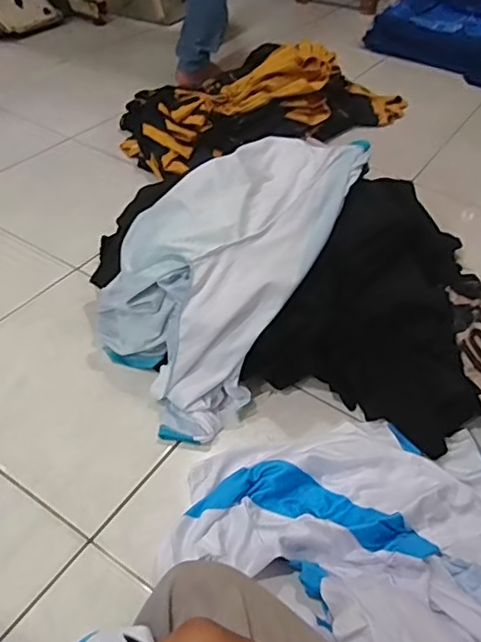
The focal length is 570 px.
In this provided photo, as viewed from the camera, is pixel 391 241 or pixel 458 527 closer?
pixel 458 527

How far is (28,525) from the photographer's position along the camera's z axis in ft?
2.27

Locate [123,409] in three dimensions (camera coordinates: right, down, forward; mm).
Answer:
(-181, 136, 852)

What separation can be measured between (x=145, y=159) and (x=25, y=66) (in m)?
0.67

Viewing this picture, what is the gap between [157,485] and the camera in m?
0.76

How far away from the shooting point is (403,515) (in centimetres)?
72.4

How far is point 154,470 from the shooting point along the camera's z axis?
2.564 feet

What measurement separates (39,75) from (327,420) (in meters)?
1.39

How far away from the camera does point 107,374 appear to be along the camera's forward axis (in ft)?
2.94

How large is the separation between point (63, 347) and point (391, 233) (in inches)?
22.48

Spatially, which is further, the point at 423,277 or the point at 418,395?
the point at 423,277

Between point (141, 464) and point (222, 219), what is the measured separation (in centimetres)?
37.9

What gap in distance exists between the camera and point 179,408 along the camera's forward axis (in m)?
0.85

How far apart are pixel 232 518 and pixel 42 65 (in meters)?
1.56

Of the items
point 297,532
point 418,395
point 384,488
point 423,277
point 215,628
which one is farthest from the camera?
point 423,277

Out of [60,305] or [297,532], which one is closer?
[297,532]

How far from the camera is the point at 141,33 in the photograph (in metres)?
2.18

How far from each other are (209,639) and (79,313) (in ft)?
2.54

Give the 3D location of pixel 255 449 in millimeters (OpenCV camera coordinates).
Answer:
(20, 190, 837)

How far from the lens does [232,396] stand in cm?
86.2

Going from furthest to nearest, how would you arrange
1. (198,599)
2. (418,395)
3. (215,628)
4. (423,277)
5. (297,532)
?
(423,277)
(418,395)
(297,532)
(198,599)
(215,628)

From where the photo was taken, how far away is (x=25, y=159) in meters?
1.32

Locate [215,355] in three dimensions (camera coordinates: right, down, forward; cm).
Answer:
(-3.9, 5.3, 84.2)
